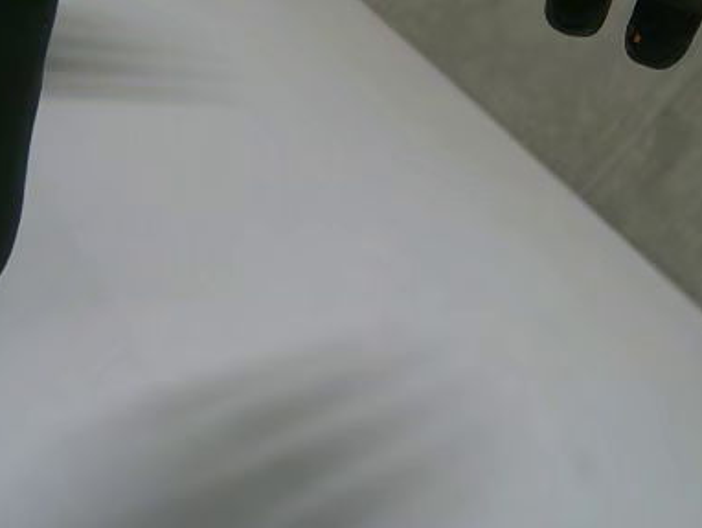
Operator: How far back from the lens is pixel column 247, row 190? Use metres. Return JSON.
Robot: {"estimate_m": 0.430}
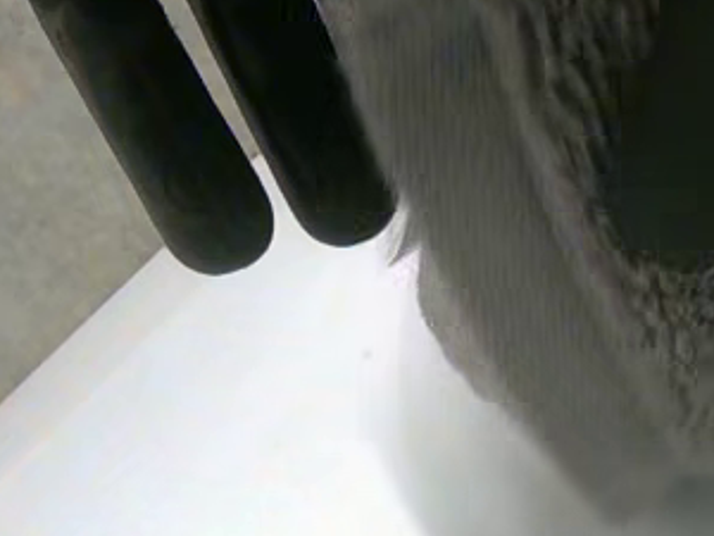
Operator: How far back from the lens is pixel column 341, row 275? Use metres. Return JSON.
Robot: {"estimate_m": 0.387}
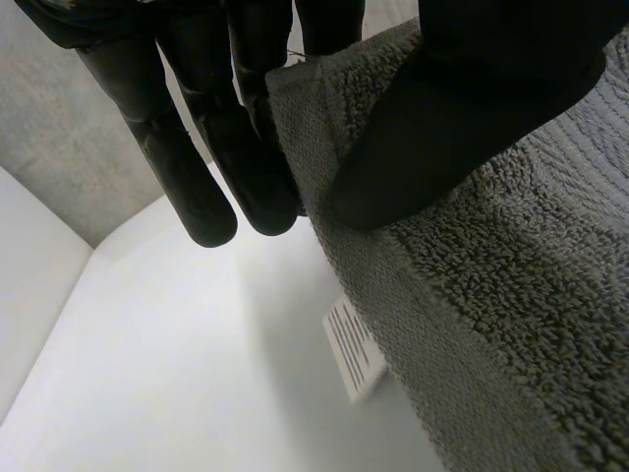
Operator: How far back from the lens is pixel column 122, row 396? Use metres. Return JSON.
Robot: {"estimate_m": 0.232}
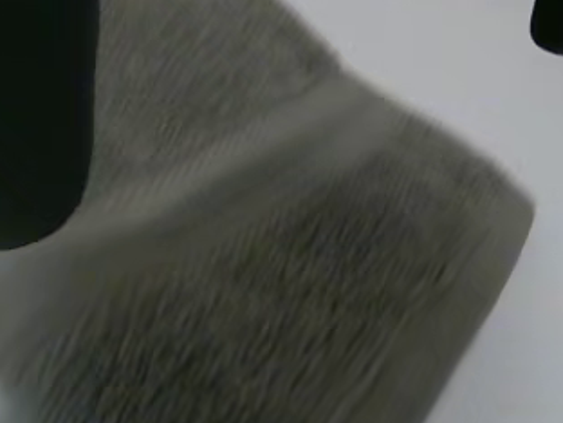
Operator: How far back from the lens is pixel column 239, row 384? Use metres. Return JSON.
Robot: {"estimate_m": 0.206}
